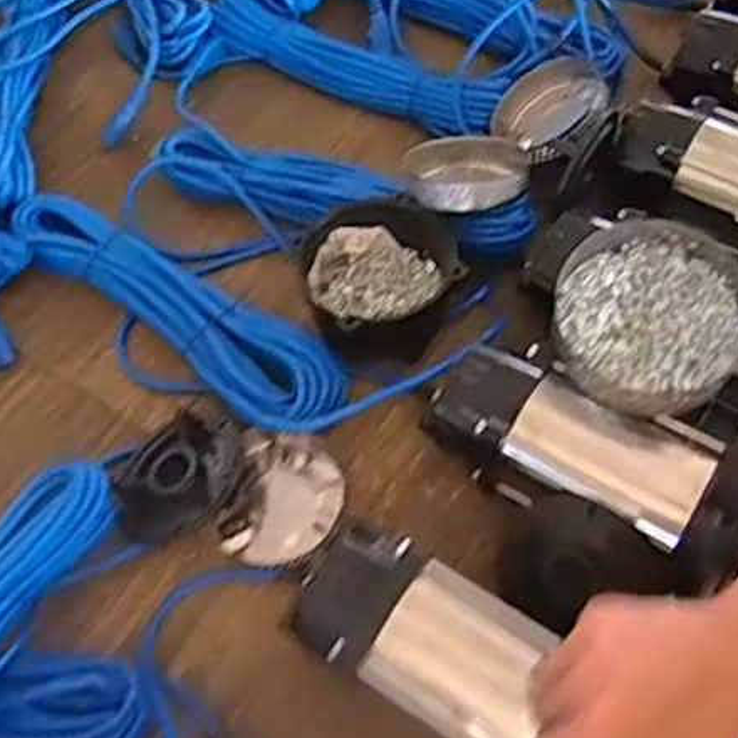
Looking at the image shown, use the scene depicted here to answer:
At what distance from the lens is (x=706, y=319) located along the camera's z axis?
2.148 ft

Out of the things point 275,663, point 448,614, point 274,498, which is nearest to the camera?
point 448,614

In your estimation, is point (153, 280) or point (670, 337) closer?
point (670, 337)

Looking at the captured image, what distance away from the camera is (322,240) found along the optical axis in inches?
30.60

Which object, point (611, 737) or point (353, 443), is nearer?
point (611, 737)

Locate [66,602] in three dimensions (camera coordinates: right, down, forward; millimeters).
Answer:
(-217, 168, 703)

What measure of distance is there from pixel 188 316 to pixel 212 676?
0.928 ft

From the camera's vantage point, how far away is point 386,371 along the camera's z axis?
0.789 m

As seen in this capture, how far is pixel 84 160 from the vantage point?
3.129 feet

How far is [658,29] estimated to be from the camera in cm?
95.9

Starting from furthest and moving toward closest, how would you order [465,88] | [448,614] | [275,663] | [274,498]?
1. [465,88]
2. [274,498]
3. [275,663]
4. [448,614]

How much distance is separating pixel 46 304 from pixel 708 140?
58.8cm

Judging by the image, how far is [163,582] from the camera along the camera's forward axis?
2.311ft

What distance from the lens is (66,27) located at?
0.989 m

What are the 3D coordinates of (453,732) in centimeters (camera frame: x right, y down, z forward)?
(5.1, 21.7, 57.4)

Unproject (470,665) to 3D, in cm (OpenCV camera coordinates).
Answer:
(6.4, 18.4, 59.5)

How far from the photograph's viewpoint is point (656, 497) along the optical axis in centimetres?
63.5

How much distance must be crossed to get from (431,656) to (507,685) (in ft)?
0.164

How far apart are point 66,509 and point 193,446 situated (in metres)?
0.102

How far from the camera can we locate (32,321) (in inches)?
32.63

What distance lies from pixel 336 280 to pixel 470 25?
0.338 meters

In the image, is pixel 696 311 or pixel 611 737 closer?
pixel 611 737

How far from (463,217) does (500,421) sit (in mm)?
202
